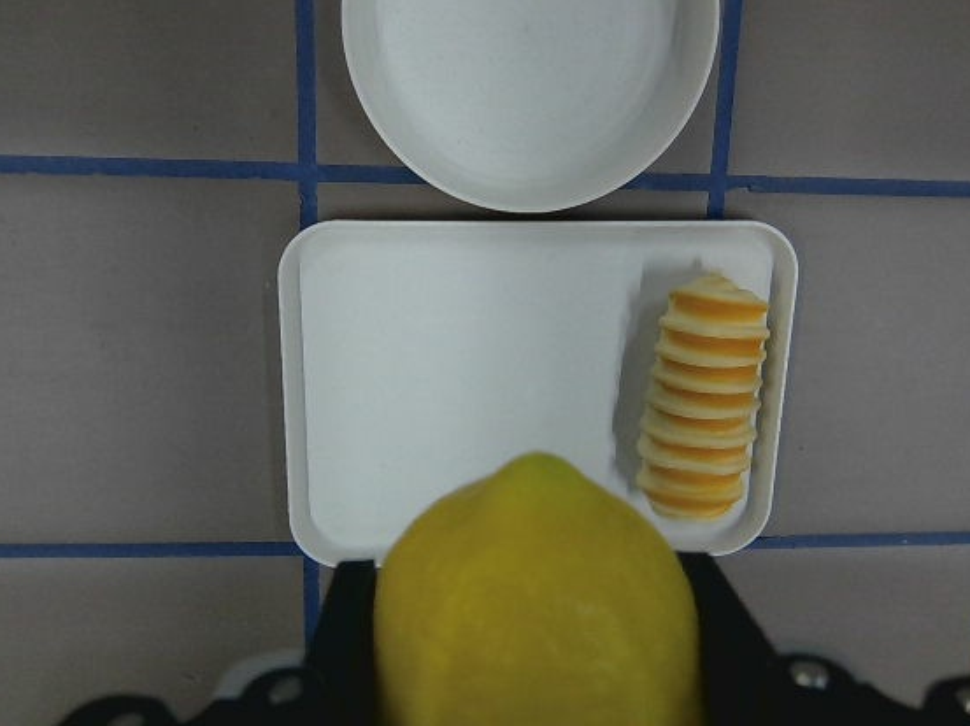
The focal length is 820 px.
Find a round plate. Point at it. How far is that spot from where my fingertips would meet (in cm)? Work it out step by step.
Where the fingertips would meet: pixel (521, 598), depth: about 16.0 cm
Round plate: pixel (527, 42), depth: about 44.6 cm
Forward = object depth - fingertip depth = 44.6 - 16.0 = 28.6 cm
Right of the fingertips: about 2.4 cm
Down from the fingertips: about -20.1 cm
Total distance = sqrt(forward^2 + right^2 + down^2) = sqrt(28.6^2 + 2.4^2 + (-20.1)^2) = 35.0 cm
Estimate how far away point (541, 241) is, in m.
0.476
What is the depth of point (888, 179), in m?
0.483
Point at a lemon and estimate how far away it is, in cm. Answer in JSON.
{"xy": [537, 597], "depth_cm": 12.4}
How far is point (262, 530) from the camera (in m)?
0.514
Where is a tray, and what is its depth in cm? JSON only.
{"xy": [460, 376], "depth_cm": 49.4}
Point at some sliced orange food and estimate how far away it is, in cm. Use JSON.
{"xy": [702, 398], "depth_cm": 46.4}
